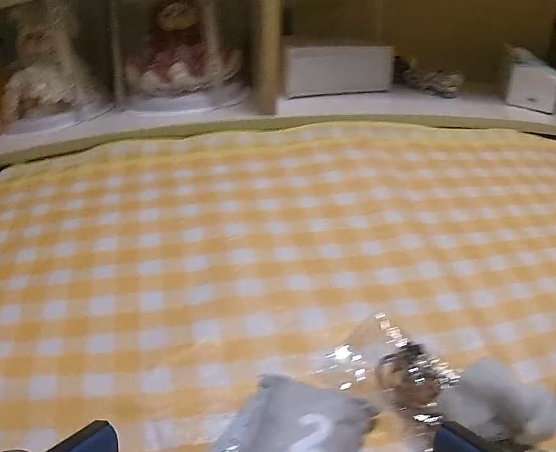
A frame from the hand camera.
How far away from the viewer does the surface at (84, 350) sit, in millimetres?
Estimated at 314 mm.
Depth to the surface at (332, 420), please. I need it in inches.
Looks like 10.2 in.
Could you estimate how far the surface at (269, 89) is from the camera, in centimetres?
60.4 cm, roughly.
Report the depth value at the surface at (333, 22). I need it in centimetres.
Roughly 77.7 cm from the viewpoint.
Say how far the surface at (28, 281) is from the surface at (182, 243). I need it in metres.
About 0.142 m.
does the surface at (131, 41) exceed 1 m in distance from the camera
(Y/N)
N
